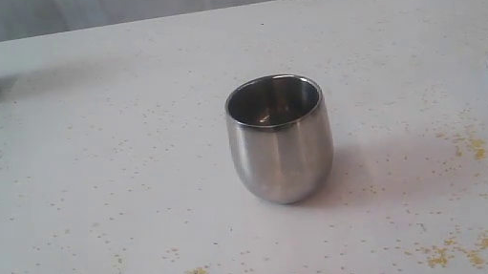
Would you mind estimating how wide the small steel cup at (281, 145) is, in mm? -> 71mm
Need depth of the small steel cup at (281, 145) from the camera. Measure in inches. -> 12.1in
